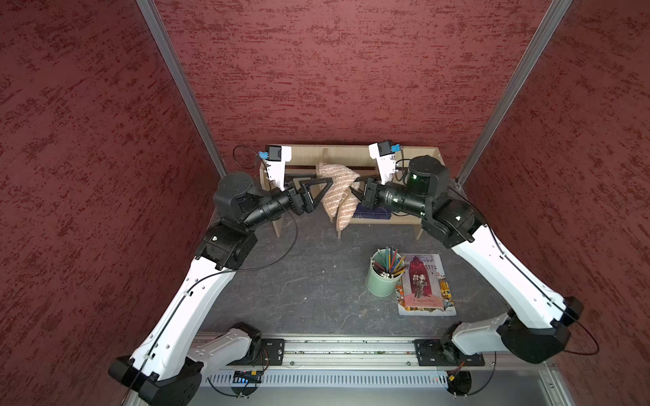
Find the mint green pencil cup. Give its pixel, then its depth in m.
(386, 266), 0.829 m
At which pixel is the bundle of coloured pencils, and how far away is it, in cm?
(389, 266), 82.5 cm
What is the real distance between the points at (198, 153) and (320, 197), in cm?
76.7
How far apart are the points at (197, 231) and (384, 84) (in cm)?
94.4
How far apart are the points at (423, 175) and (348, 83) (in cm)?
60.8
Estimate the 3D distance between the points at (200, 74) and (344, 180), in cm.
72.1
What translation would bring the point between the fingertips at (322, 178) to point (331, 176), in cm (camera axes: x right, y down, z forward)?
2.0, -0.5, 1.2
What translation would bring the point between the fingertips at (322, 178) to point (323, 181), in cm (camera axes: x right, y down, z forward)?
0.3, 1.2, -4.7
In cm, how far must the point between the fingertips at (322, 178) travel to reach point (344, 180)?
5.2
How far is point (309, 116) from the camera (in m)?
1.001
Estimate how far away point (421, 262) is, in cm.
93.8
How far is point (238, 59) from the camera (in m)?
0.834
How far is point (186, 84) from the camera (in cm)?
88.3
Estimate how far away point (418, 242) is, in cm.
100.8
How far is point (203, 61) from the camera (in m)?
0.843
